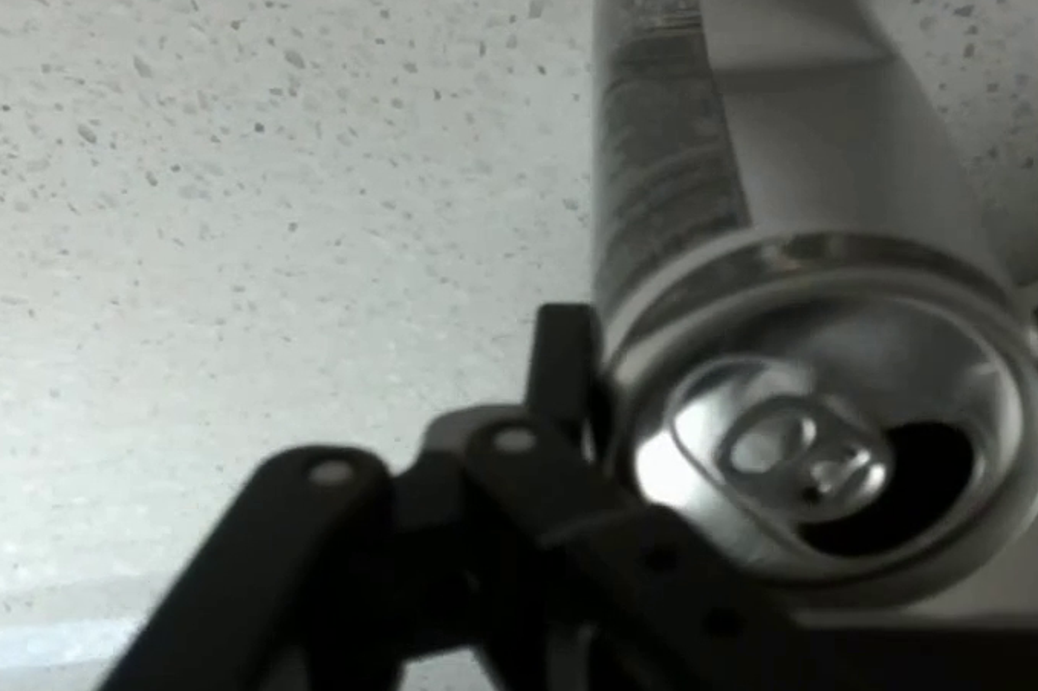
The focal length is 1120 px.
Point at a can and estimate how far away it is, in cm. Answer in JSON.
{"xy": [824, 349], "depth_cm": 13.8}
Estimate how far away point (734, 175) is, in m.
0.152
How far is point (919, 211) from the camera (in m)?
0.146
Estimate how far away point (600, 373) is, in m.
0.145
